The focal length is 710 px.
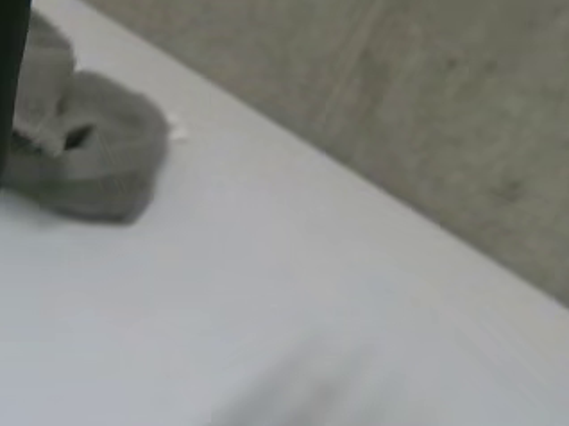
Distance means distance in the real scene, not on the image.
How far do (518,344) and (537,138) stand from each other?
19.5 centimetres

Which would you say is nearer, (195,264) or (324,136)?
(195,264)

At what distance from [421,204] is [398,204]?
2.9cm

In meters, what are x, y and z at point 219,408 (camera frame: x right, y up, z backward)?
(-0.041, -0.123, -0.458)

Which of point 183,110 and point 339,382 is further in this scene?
point 183,110

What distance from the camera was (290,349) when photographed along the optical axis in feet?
1.683

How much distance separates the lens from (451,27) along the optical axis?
673mm

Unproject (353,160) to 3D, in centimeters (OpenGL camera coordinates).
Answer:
(7.5, 5.7, -75.5)

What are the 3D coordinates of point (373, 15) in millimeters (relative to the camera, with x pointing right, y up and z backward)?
(91, 203, -708)

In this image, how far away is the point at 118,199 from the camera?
569 millimetres

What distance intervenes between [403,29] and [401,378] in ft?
1.154

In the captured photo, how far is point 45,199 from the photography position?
556 millimetres

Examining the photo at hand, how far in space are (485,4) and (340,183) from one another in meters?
0.225

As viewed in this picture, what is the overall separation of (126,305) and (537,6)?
1.468 ft

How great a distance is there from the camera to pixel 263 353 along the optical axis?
50.3 centimetres

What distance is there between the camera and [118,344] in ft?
1.550

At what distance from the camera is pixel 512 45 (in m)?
0.650

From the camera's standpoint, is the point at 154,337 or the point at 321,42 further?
the point at 321,42

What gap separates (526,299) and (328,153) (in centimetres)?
25.4

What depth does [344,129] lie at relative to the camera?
75.3 cm

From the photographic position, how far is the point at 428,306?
0.607 metres
